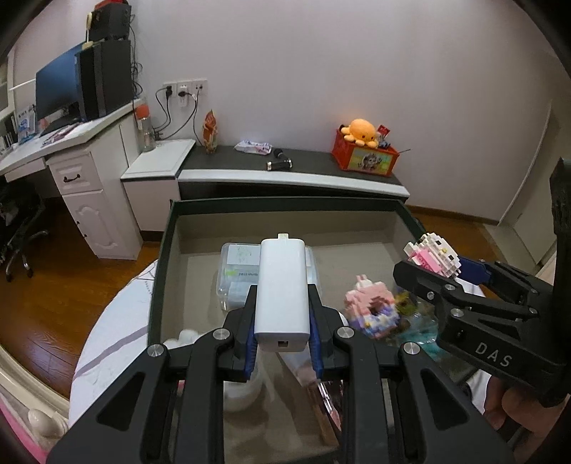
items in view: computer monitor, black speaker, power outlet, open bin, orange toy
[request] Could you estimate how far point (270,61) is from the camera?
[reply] about 83.6 cm
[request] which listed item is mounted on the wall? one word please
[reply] outlet
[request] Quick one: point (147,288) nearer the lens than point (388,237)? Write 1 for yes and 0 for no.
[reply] 1
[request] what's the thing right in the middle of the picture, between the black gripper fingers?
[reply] a white rectangular object
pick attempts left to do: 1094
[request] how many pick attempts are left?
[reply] there are 1094 pick attempts left.
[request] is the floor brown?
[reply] yes, it's brown
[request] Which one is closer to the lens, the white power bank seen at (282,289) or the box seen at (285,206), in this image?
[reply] the white power bank
